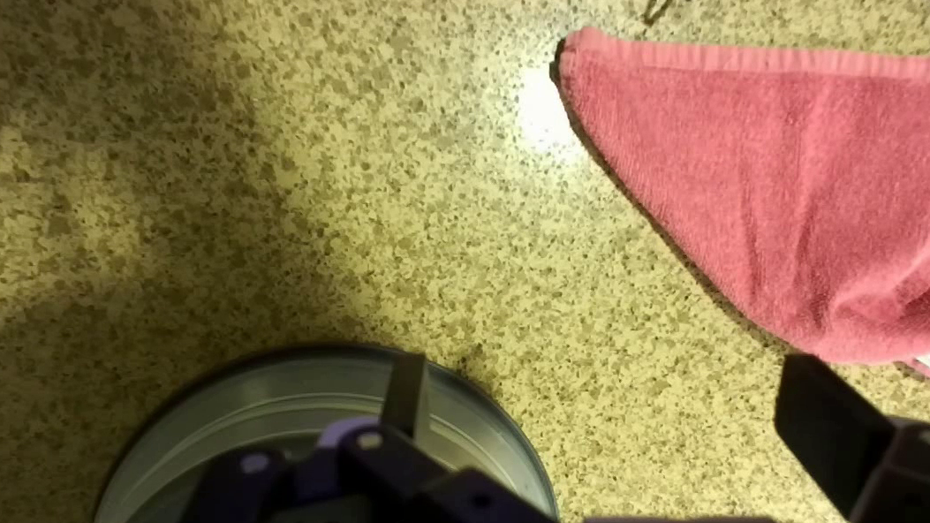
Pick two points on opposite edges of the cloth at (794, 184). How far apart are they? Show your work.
Actual span ≈ 15.7 cm
Edge pixels: (783, 339), (805, 50)
Apparent span = √((805 - 783)² + (339 - 50)²) = 290 px
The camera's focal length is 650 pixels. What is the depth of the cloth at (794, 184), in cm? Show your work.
Depth = focal length · actual span / apparent span = 650 · 15.7 / 290 = 35.2 cm
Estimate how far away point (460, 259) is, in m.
0.350
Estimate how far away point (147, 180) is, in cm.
32.3
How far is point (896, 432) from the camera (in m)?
0.122
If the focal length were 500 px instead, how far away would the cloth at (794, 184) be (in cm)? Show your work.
Depth = focal length · actual span / apparent span = 500 · 15.7 / 290 = 27.1 cm
